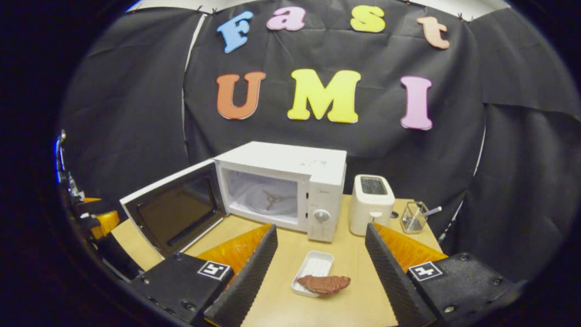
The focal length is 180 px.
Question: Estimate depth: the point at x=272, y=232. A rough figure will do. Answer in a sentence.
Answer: Its depth is about 138 mm.

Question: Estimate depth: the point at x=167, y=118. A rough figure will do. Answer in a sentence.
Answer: Its depth is about 875 mm.

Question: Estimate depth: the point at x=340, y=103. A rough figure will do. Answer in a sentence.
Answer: Its depth is about 807 mm.

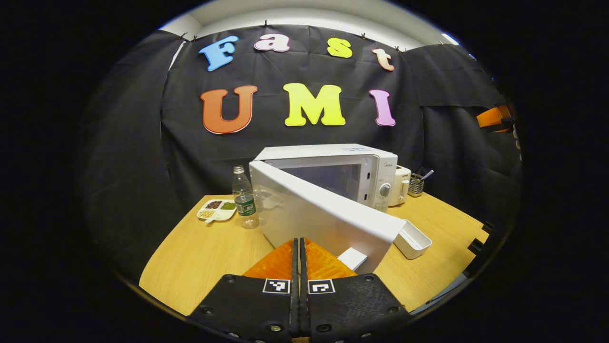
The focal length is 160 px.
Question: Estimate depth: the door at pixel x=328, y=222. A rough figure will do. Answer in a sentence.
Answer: Its depth is about 137 mm.

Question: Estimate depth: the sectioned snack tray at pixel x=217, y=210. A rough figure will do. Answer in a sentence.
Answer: Its depth is about 478 mm.

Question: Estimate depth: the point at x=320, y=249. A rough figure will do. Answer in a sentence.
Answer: Its depth is about 115 mm.

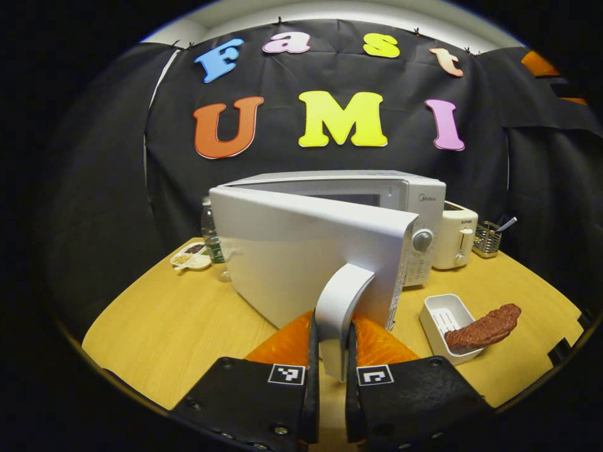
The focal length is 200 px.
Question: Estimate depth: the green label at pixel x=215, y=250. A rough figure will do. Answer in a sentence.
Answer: Its depth is about 408 mm.

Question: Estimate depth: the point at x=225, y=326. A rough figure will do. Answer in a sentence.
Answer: Its depth is about 290 mm.

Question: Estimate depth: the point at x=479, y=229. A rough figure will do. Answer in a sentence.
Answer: Its depth is about 406 mm.

